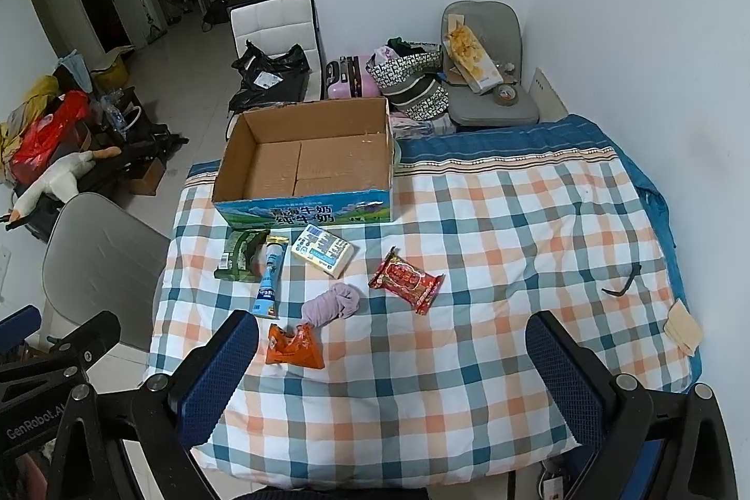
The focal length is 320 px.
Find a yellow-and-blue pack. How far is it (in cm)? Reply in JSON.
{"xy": [322, 252], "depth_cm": 52.4}
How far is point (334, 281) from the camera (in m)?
0.54
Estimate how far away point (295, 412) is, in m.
0.40
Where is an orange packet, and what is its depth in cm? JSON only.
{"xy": [295, 346], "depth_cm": 43.6}
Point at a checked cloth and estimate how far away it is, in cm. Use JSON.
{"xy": [498, 263], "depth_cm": 54.1}
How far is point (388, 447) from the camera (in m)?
0.38
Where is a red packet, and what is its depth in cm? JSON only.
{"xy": [405, 280], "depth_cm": 51.3}
